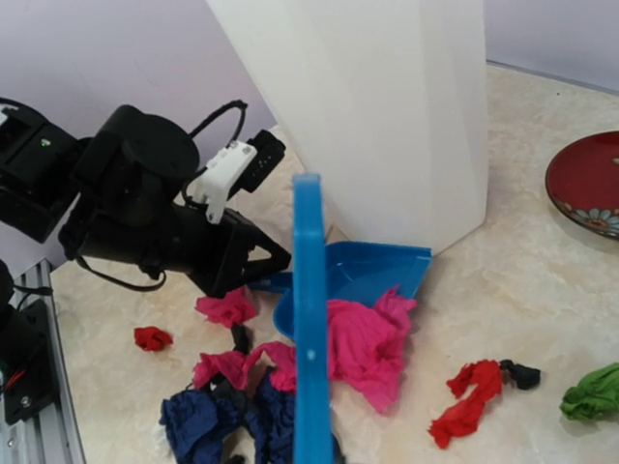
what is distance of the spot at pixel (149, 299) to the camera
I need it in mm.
554
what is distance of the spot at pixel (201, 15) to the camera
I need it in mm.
695
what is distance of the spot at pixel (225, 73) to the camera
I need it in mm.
753
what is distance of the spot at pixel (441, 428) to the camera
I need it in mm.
314
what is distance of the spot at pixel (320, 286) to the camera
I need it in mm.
153
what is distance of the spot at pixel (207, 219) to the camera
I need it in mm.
408
